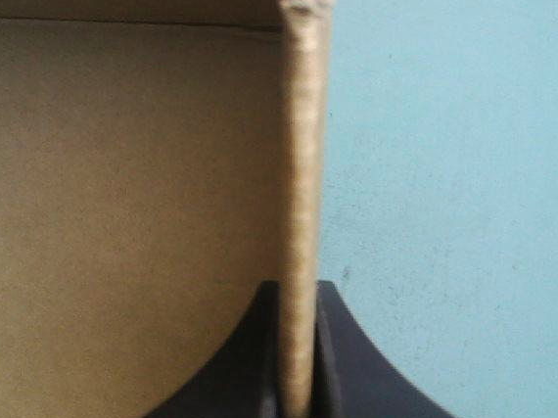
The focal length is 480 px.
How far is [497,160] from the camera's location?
1.457 feet

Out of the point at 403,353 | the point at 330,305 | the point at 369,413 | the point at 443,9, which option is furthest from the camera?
the point at 443,9

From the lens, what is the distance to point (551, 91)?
465 millimetres

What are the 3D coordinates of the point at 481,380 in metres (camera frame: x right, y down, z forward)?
(0.163, 0.138, 0.396)

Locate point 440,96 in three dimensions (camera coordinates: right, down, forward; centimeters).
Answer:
(15.4, -10.8, 45.6)

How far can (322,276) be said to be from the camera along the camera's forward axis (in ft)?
1.336

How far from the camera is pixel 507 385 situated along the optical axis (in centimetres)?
39.7

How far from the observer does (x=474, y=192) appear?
1.427 ft

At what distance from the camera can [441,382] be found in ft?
1.292

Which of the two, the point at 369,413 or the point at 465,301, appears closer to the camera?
the point at 369,413

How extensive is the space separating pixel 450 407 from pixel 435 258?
0.117 m

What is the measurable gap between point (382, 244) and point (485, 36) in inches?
9.49

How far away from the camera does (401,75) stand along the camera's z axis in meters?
0.459

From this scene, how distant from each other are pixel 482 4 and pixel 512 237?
24.1 centimetres

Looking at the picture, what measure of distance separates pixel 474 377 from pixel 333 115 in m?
0.252

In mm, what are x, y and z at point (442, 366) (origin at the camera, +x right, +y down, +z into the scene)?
(133, 127, 397)

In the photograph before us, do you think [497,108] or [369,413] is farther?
[497,108]

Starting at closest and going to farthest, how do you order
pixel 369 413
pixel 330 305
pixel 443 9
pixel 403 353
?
pixel 369 413
pixel 330 305
pixel 403 353
pixel 443 9

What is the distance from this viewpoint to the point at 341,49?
46.1cm

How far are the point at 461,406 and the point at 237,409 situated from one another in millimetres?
378

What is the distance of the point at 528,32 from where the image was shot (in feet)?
1.574

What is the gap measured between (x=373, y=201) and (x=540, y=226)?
0.499 ft

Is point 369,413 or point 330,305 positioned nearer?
point 369,413
